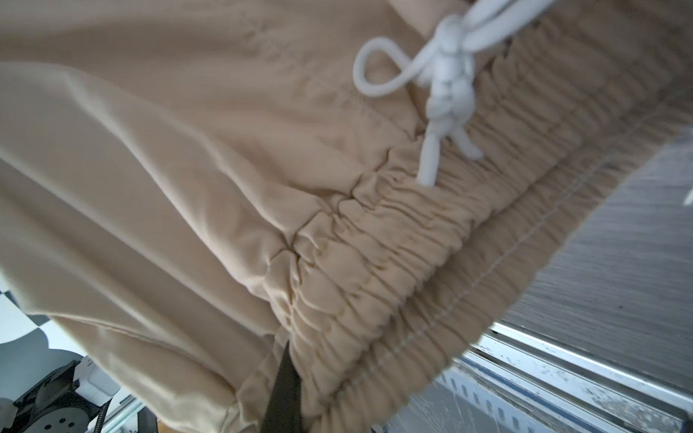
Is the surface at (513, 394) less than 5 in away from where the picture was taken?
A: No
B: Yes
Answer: A
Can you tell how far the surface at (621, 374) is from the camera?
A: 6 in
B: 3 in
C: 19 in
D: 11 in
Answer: A
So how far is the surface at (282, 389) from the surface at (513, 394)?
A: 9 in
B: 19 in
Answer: A
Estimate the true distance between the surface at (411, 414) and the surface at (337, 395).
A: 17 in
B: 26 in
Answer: A
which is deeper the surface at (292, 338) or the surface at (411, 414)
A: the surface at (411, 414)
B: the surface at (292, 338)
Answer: A
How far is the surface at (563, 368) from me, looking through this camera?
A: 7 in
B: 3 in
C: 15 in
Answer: A
